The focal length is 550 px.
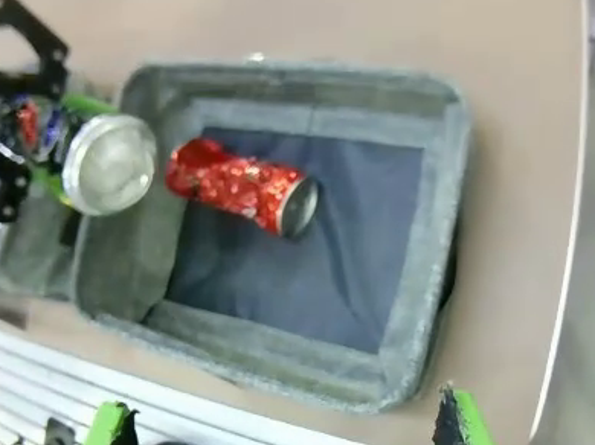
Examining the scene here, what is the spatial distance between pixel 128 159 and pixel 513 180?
0.27 m

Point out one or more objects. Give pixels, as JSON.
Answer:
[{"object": "basket", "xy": [423, 209]}]

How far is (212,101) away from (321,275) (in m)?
0.18

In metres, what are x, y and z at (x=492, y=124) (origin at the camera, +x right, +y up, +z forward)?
(0.148, 0.077, 0.404)

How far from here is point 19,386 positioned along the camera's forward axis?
2.414 ft

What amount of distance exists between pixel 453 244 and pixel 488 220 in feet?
0.10

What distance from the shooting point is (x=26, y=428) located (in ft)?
2.35

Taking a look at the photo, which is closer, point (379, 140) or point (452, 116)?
point (452, 116)

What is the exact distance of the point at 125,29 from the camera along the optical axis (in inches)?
22.50

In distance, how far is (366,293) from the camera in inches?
16.24

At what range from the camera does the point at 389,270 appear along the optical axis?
0.41 meters

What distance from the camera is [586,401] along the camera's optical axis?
3.462 ft

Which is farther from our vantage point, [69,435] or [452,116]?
[69,435]

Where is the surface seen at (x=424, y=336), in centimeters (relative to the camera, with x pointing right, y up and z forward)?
(7.7, -6.7, 32.3)

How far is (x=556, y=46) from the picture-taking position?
39.4 cm

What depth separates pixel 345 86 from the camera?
39.2 centimetres

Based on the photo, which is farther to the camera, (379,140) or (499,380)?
(379,140)

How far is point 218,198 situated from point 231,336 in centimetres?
11.3
